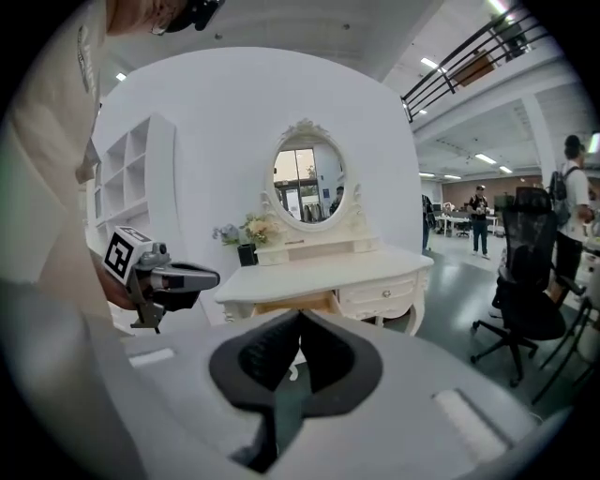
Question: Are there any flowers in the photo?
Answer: Yes, there are some flowers in view.

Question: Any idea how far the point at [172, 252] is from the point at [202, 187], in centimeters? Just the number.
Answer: 51.9

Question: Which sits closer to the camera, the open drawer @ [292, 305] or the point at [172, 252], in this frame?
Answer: open drawer @ [292, 305]

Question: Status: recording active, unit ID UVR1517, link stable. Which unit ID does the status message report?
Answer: UVR1517

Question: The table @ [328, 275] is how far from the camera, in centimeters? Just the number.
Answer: 59.6

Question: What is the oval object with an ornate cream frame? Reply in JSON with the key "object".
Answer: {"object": "mirror"}

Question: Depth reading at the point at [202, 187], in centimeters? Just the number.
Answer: 85.6

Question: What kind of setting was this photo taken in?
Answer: A large indoor, office-like space

